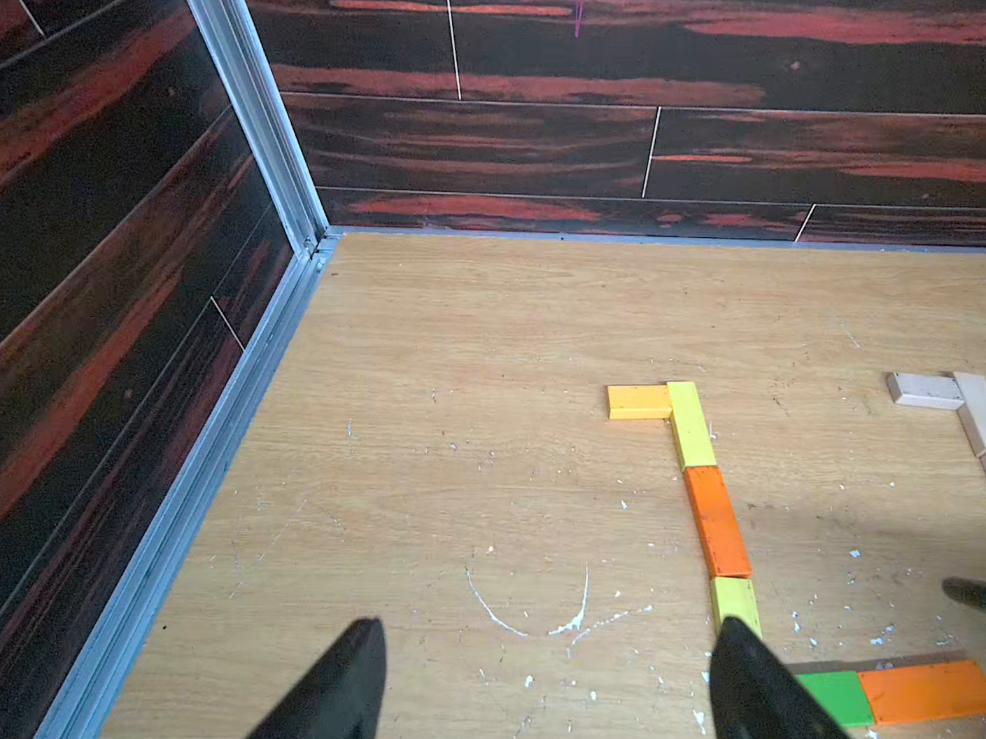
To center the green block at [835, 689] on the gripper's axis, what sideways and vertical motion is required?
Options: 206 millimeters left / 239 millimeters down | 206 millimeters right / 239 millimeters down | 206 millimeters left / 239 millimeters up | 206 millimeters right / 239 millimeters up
206 millimeters right / 239 millimeters down
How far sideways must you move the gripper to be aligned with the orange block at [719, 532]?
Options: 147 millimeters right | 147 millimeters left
147 millimeters right
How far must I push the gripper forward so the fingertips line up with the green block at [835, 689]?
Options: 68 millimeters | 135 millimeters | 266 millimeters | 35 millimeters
135 millimeters
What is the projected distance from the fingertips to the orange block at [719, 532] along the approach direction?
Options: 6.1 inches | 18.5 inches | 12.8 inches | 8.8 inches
8.8 inches
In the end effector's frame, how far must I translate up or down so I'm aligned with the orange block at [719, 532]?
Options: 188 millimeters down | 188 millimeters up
188 millimeters down
